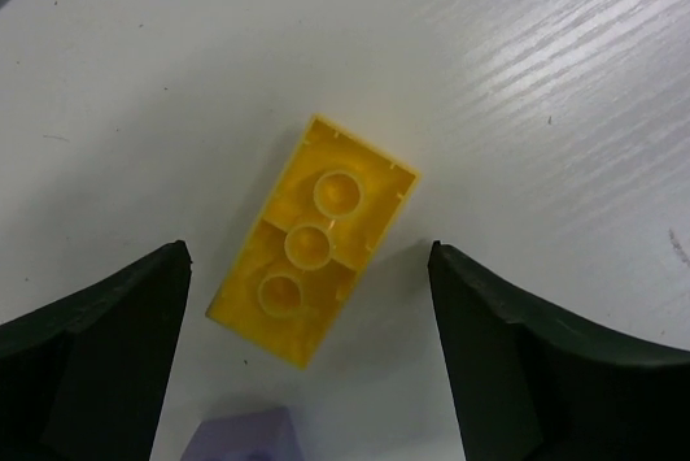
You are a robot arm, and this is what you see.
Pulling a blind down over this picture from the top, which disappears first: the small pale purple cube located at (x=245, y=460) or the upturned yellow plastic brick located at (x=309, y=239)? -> the upturned yellow plastic brick
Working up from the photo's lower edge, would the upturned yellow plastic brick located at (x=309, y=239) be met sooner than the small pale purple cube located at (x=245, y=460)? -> no
